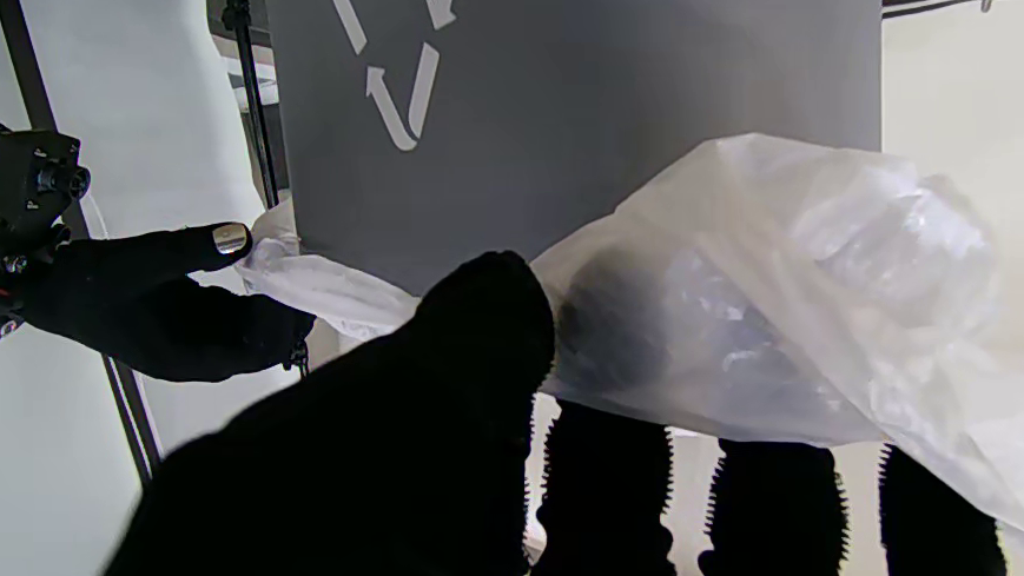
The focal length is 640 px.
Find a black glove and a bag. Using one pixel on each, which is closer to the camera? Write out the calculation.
Black glove: pixel (191, 331), depth ≈ 33.0 cm
Bag: pixel (773, 296), depth ≈ 10.5 cm
Compare the depths: 10.5 < 33.0
Closer: bag
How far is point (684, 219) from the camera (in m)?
0.11
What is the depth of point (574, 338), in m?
0.12
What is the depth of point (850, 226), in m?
0.11
